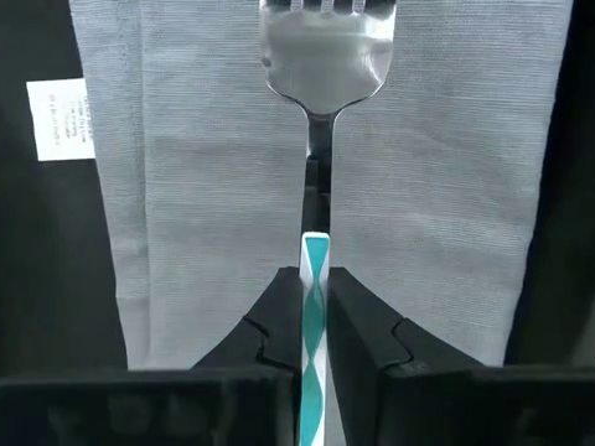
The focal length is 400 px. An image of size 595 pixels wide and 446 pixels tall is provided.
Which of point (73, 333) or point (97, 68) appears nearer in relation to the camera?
point (97, 68)

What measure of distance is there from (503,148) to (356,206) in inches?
1.67

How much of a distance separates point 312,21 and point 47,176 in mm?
103

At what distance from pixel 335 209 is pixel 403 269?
2.8 cm

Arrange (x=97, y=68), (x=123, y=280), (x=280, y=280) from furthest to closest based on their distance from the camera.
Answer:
(x=123, y=280) → (x=97, y=68) → (x=280, y=280)

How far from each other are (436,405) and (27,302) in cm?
15.6

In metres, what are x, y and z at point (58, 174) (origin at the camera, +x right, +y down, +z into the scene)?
(-0.081, -0.017, 0.133)

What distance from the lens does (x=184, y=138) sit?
121mm

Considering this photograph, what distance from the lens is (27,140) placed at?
131 mm

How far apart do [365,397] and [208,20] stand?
3.94 inches

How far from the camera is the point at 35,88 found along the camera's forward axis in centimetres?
12.7

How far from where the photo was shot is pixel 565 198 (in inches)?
4.25

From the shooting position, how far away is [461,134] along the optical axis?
0.111m

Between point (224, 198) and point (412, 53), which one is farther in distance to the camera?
point (224, 198)

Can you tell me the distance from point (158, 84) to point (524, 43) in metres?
0.097

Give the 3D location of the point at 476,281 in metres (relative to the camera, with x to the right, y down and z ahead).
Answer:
(0.053, 0.017, 0.121)

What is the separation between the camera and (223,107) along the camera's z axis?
117 mm

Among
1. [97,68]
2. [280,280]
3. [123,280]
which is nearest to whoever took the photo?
[280,280]

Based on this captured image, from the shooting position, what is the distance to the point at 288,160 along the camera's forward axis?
4.80 inches

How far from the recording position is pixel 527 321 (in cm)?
11.7

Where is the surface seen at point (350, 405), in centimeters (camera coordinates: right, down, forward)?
(1.0, 3.5, 7.8)

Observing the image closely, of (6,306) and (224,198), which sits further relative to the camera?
(6,306)

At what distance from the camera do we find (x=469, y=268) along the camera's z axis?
0.121 meters
